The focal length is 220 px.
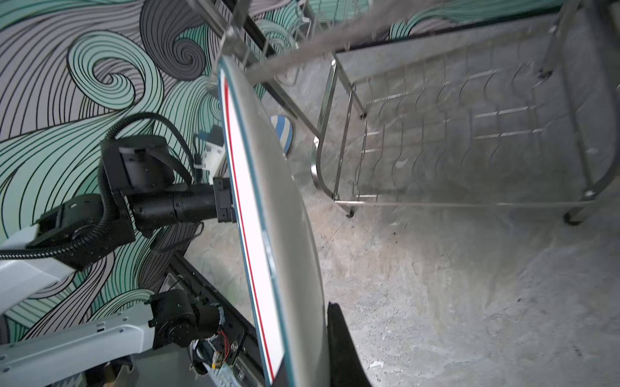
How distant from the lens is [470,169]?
35.8 centimetres

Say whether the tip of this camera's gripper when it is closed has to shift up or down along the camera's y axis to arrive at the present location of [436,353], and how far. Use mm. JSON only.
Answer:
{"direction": "down", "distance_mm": 159}

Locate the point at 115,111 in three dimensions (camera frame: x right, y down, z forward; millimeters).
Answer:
(-504, -183, 537)

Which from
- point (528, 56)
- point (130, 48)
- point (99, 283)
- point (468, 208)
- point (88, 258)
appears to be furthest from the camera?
point (99, 283)

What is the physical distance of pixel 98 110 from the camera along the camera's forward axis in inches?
20.20

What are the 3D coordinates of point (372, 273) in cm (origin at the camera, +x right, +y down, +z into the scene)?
(9.2, 13.5, 37.7)

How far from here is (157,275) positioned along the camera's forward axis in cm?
68.3

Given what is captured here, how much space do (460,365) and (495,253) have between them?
0.483ft

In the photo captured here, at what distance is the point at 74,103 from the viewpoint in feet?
1.58

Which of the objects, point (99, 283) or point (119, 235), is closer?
point (119, 235)

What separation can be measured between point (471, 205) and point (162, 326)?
547 mm

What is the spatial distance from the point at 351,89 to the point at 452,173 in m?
0.24

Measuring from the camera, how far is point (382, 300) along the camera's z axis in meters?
0.35

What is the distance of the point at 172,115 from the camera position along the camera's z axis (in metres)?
0.63

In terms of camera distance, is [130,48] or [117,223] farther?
[130,48]

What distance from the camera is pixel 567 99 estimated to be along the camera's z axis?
1.065ft

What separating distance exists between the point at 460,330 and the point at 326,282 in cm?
21.2

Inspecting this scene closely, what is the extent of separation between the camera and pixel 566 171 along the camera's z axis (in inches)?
11.68

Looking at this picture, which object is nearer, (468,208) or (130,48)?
(468,208)

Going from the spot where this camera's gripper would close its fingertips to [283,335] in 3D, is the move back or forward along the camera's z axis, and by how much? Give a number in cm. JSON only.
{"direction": "back", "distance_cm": 3.7}

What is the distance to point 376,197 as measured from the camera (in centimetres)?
42.2

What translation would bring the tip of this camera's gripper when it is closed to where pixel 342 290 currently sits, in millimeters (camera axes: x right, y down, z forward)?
(43, 119, 297)

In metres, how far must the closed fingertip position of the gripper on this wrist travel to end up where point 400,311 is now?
0.30

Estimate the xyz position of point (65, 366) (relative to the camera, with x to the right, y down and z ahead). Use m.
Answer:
(-0.360, 0.234, 0.309)

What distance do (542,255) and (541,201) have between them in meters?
0.07

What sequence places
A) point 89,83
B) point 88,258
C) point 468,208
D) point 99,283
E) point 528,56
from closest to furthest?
1. point 88,258
2. point 468,208
3. point 528,56
4. point 89,83
5. point 99,283

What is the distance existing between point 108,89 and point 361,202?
0.64 meters
